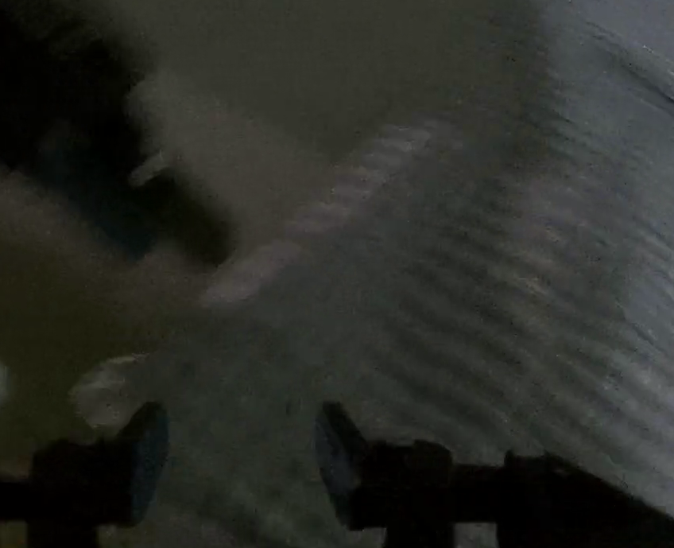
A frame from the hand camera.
Input: How far is pixel <463, 161> from where the picture was taken? (in meters)
Output: About 0.360 m.
Input: How far off is pixel <477, 236> from whoever took this picture? (in meters)
Output: About 0.333 m.
Input: Tell me the distance from the camera to pixel <91, 303>. (in meters)
Output: About 0.278 m.
Input: Can you tell how far pixel <586, 227> is from the camera? (in meters)
Output: About 0.350 m.
Input: Pixel <636, 430>: less than 0.46 m from camera? Yes or no?
Output: Yes.
Input: Pixel <556, 421> — depth? (in meters)
Output: About 0.283 m.
Input: What distance is pixel <556, 338> from the camera at? (in meters)
Output: About 0.307 m.
